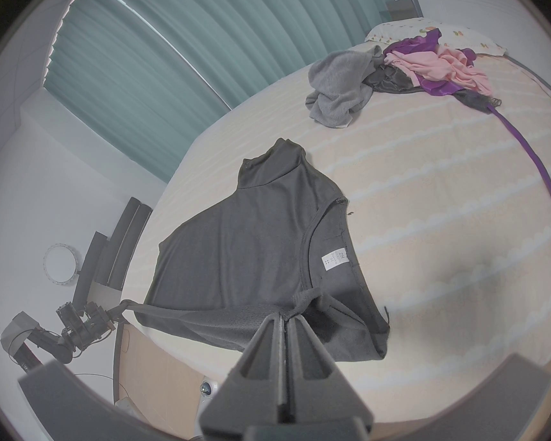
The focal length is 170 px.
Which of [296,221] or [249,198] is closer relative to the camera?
[296,221]

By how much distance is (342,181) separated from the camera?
0.833ft

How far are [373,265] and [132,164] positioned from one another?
3.044 metres

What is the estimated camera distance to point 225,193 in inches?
17.56

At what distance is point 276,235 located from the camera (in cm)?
26.7

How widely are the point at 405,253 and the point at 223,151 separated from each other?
2.295 feet

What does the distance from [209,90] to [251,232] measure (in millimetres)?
1690

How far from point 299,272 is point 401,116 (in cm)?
35.3

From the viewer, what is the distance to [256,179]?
1.222 ft

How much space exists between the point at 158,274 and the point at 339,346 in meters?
0.538

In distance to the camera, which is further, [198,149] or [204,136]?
[204,136]

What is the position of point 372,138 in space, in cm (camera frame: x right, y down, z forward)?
(17.6, -15.2, 26.1)

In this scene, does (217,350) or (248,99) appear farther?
(248,99)

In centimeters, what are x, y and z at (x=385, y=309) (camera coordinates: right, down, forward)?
(11.6, 9.3, 14.1)

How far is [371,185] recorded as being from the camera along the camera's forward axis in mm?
222

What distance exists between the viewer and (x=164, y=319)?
30.1cm

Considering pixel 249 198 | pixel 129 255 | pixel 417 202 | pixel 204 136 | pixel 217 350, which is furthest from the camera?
pixel 129 255

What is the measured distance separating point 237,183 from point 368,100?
1.261ft

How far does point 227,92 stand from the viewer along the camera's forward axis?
1.300 metres

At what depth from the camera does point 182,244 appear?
44.1 centimetres

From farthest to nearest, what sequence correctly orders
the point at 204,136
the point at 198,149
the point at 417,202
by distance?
the point at 204,136 → the point at 198,149 → the point at 417,202

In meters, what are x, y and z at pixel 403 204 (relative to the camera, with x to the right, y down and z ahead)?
(0.165, -0.022, 0.182)

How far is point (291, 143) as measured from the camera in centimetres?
32.5
